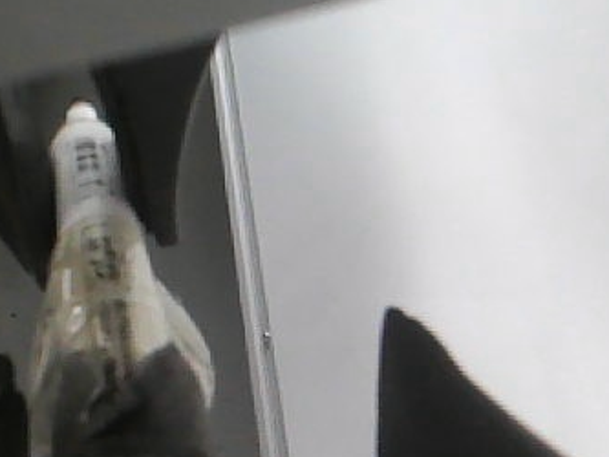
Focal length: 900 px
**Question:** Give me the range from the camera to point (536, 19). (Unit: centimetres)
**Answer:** It's 37.1 centimetres away.

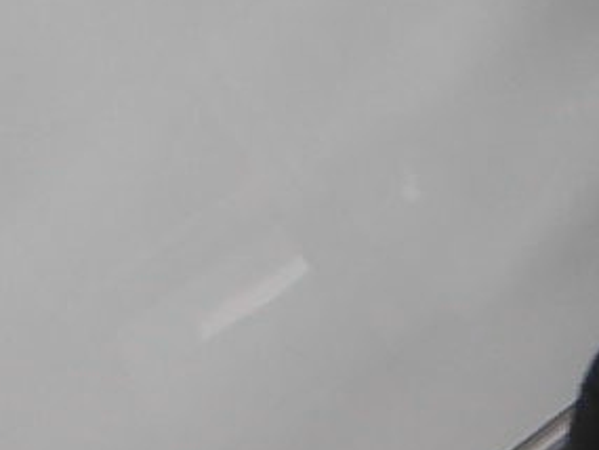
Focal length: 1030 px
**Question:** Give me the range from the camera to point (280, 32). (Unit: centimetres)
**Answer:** It's 33.6 centimetres away.

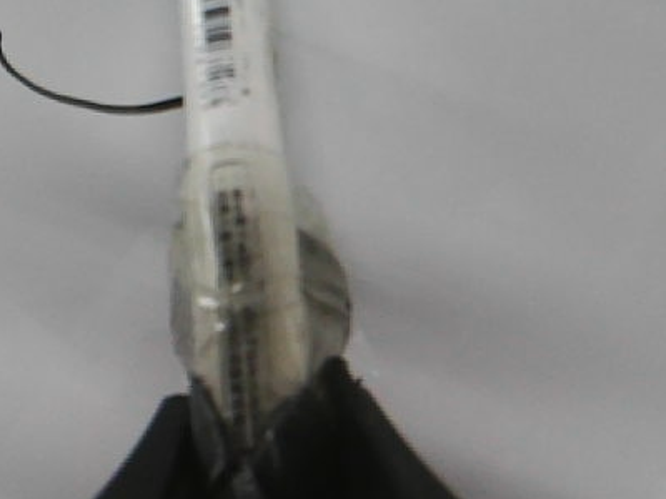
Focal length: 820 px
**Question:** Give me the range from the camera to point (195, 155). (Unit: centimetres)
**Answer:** It's 14.8 centimetres away.

